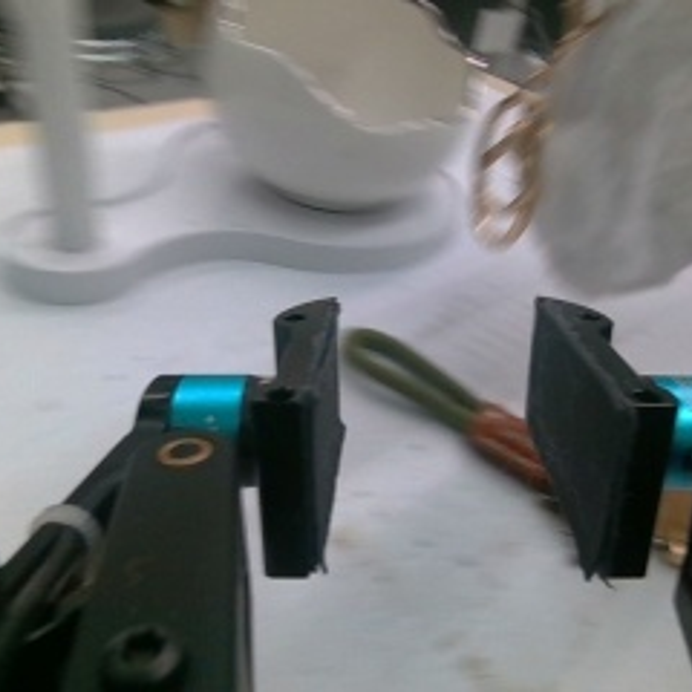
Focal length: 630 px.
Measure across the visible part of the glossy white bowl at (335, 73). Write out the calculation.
True size ≈ 12.2 cm
Edges: (217, 105), (465, 105)
Size in the image = 465 - 217 = 248 px
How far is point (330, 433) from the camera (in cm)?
9.2
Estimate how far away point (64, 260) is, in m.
0.250
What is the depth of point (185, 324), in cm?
25.5
